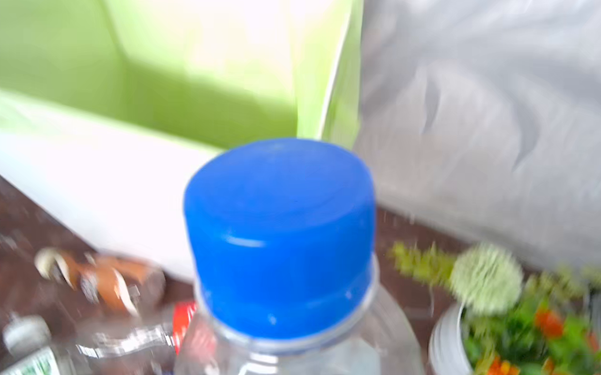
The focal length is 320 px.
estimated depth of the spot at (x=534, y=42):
0.331 m.
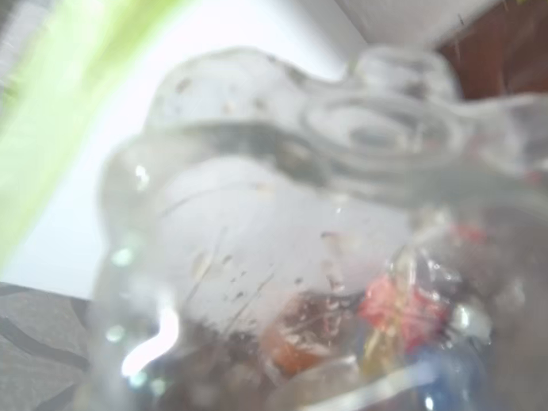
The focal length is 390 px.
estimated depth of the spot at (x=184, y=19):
0.181 m.
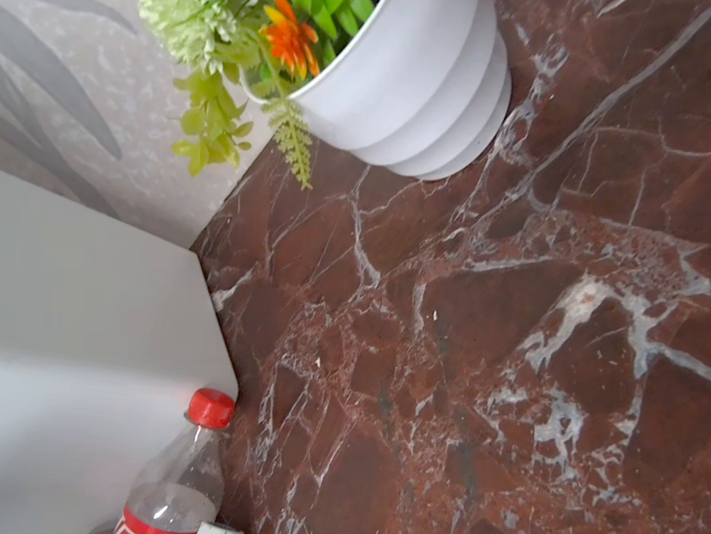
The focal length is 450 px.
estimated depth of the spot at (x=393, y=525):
0.242 m.
